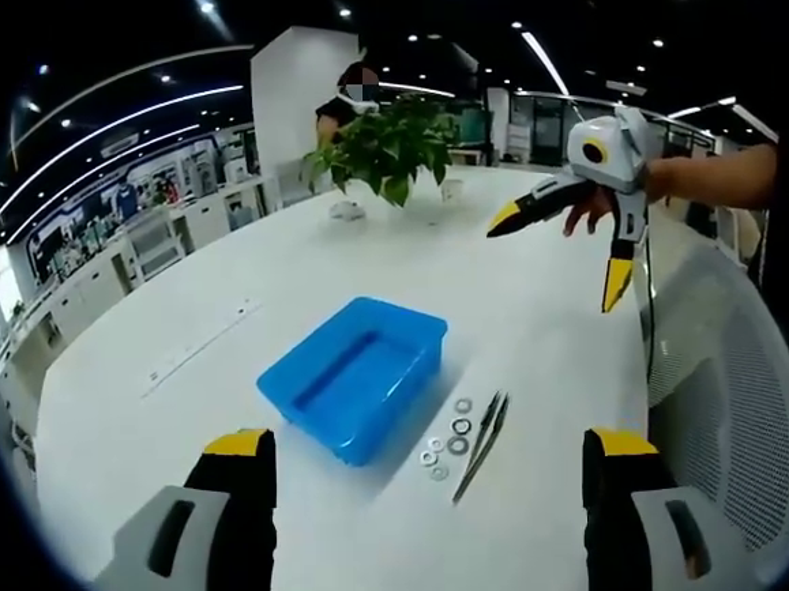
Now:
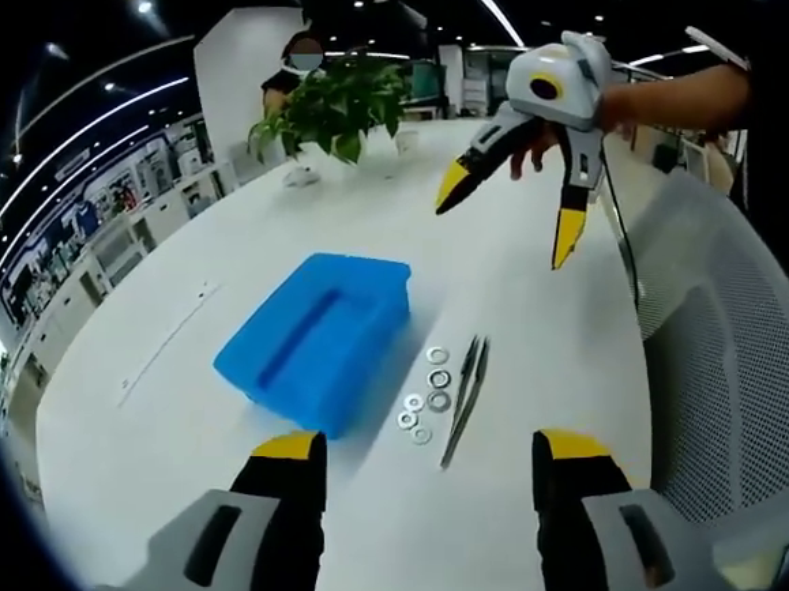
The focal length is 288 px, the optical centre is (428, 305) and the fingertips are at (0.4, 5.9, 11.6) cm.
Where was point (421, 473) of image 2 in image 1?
[435, 507]
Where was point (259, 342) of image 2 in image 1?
[301, 370]
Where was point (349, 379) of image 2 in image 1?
[383, 417]
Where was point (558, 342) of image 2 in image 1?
[571, 403]
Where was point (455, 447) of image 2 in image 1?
[467, 487]
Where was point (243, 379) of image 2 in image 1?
[281, 399]
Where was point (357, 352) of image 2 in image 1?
[394, 395]
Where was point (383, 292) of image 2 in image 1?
[421, 342]
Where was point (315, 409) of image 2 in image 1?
[348, 438]
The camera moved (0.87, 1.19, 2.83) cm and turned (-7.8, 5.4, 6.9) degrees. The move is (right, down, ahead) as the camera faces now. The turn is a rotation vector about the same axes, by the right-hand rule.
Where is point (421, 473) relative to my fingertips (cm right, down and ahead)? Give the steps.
Match in image 1: (435, 507)
Lens distortion: too large to triangulate
Estimated depth ~ 17.6 cm
Right of the camera ~ -0.5 cm
Down from the camera ~ 11.7 cm
Offset = (right, down, depth) - fingertips = (-0.5, 11.7, 17.6) - (0.4, 5.9, 11.6) = (-0.9, 5.8, 6.0) cm
If I closed now, would that point be between the fingertips? no
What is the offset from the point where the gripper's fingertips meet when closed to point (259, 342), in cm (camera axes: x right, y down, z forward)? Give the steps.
Match in image 1: (301, 370)
Lens distortion: too large to triangulate
Estimated depth ~ 23.7 cm
Right of the camera ~ -16.0 cm
Down from the camera ~ 3.5 cm
Offset = (right, down, depth) - fingertips = (-16.0, 3.5, 23.7) - (0.4, 5.9, 11.6) = (-16.4, -2.4, 12.1) cm
If I closed now, would that point be between the fingertips? no
